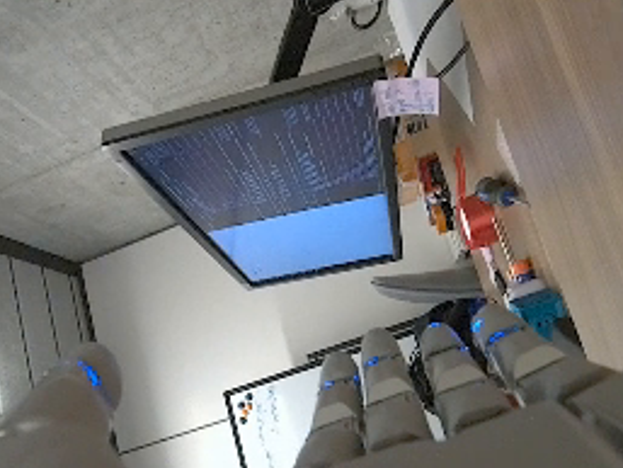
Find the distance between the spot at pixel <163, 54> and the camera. 1.571 m.
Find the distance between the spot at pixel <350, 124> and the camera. 0.759 m.
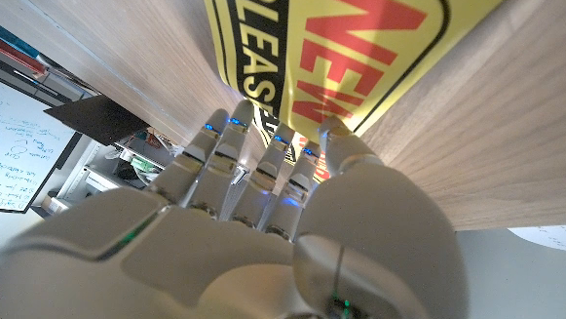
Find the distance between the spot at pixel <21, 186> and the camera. 1.547 m.
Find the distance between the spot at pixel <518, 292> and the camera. 1.099 m.
